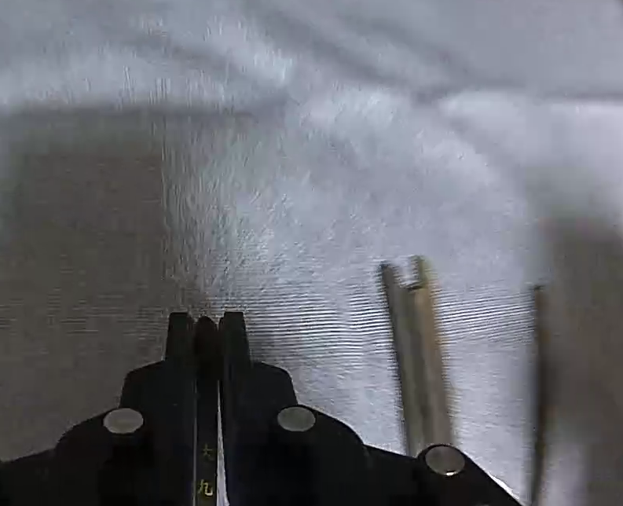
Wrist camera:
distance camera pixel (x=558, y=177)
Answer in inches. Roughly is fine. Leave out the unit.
9

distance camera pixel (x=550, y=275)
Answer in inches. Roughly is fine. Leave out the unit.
8

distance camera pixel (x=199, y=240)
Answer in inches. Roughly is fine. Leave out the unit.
6

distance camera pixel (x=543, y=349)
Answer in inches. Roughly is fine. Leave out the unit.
7

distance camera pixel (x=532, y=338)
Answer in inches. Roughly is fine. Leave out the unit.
7

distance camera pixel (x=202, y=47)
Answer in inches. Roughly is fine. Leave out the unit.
7

